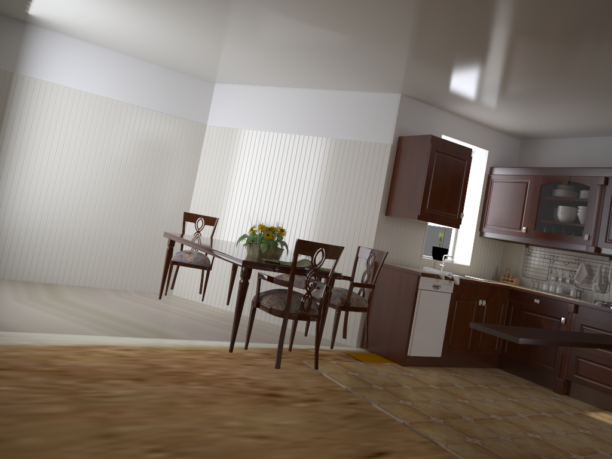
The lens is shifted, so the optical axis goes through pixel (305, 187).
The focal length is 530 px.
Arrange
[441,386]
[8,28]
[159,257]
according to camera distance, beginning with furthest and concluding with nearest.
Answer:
[159,257] > [8,28] > [441,386]

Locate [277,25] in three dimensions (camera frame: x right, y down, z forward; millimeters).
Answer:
(-212, -1202, 3940)

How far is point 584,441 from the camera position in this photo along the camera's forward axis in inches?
132

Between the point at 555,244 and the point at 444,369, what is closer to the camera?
the point at 444,369

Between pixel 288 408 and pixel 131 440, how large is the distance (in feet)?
3.27

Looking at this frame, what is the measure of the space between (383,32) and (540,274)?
132 inches

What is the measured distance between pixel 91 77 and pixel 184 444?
417 centimetres

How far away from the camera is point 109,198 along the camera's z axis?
552 cm

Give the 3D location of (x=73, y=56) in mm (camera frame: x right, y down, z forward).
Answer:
(-2328, -1311, 5298)

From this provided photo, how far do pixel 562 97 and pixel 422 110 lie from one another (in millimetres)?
1334

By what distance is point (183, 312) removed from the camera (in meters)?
5.07

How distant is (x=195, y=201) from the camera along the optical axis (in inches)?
235

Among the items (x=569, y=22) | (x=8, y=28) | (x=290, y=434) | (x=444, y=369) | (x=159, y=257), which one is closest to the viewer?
(x=290, y=434)

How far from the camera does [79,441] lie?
7.05ft

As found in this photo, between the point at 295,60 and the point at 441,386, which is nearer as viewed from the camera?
the point at 441,386

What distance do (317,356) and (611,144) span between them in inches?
152

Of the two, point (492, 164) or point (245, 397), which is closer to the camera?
point (245, 397)

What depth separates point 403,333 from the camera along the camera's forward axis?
4.54m

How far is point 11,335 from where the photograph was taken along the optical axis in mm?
3361

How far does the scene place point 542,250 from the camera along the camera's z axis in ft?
18.4

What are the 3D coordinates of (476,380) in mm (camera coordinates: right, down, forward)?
(1447, 1638, 4479)

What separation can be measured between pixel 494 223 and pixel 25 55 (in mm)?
5011

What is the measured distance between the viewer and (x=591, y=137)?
5394 mm
